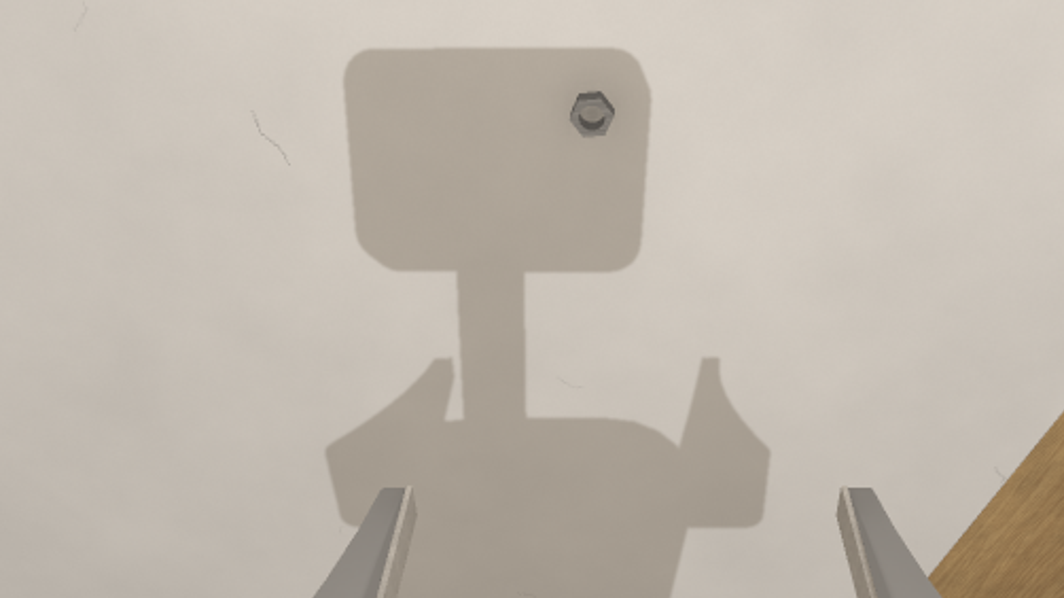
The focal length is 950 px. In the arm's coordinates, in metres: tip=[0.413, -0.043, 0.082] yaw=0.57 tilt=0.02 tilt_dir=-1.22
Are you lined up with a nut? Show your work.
Nut: pixel (590, 126)
Spot straight below the gripper: (626, 159)
Gap right in the image ~ -0.009 m
Gap up in the image ~ 0.010 m
Image right, in the arm's axes = (cos(yaw), sin(yaw)) = (cos(0.57), sin(0.57)) = (0.842, 0.540)
Image up, in the arm's axes = (-sin(yaw), cos(yaw)) = (-0.540, 0.842)
Move = gap right * image right + gap up * image up = -0.009 * (0.842, 0.540) + 0.010 * (-0.540, 0.842) = (-0.013, 0.004) m
Target = tip + move = (0.413, -0.043) + (-0.013, 0.004) = (0.400, -0.039) m
Length of the move = sqrt((-0.013)**2 + 0.004**2) = 0.014 m
Lined up (within 0.02 m)? 0.014 < 0.02, so yes
